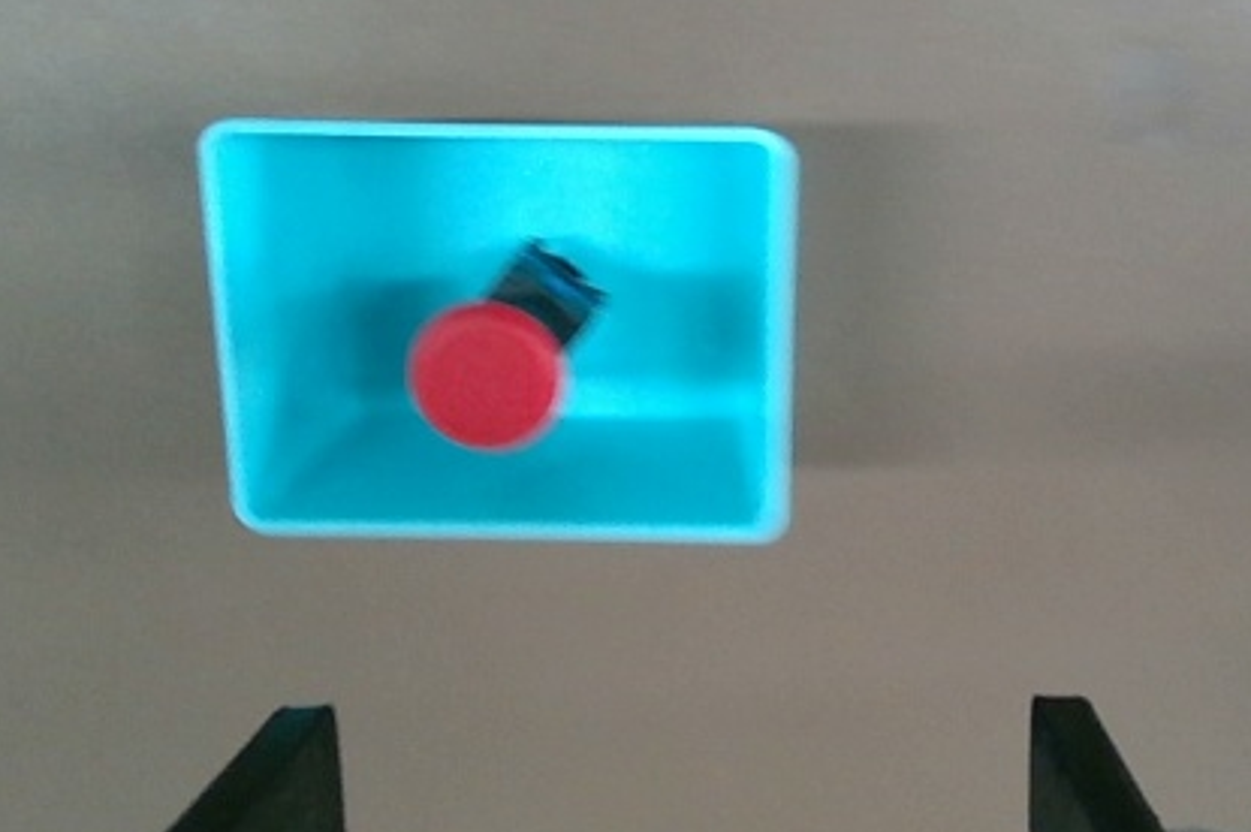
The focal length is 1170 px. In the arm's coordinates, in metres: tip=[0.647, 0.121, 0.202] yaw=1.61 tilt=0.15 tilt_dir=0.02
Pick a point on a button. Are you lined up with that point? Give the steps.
Button: at (492, 375)
Spot straight below the gripper: (734, 330)
Offset right in the image ~ -0.057 m
Offset up in the image ~ 0.012 m (measured in the arm's xy plane; from this camera angle, the point appears below the landing spot)
Image right, in the arm's axes = (cos(yaw), sin(yaw)) = (cos(1.61), sin(1.61)) = (-0.039, 0.999)
Image up, in the arm's axes = (-sin(yaw), cos(yaw)) = (-0.999, -0.039)
Move = offset right * image right + offset up * image up = -0.057 * (-0.039, 0.999) + 0.012 * (-0.999, -0.039) = (-0.010, -0.057) m
Goal = tip + move = (0.647, 0.121) + (-0.010, -0.057) = (0.637, 0.064) m
Length of the move = sqrt((-0.010)**2 + (-0.057)**2) = 0.058 m
Lined up (within 0.02 m)? 0.058 >= 0.02, so no
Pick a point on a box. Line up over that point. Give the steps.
Box: at (776, 333)
Spot straight below the gripper: (734, 330)
Offset right in the image ~ 0.014 m
Offset up in the image ~ 0.015 m
Image right, in the arm's axes = (cos(yaw), sin(yaw)) = (cos(1.61), sin(1.61)) = (-0.039, 0.999)
Image up, in the arm's axes = (-sin(yaw), cos(yaw)) = (-0.999, -0.039)
Move = offset right * image right + offset up * image up = 0.014 * (-0.039, 0.999) + 0.015 * (-0.999, -0.039) = (-0.016, 0.013) m
Goal = tip + move = (0.647, 0.121) + (-0.016, 0.013) = (0.631, 0.134) m
Length of the move = sqrt((-0.016)**2 + 0.013**2) = 0.021 m
Lined up before the move (within 0.02 m)? 0.021 >= 0.02, so no
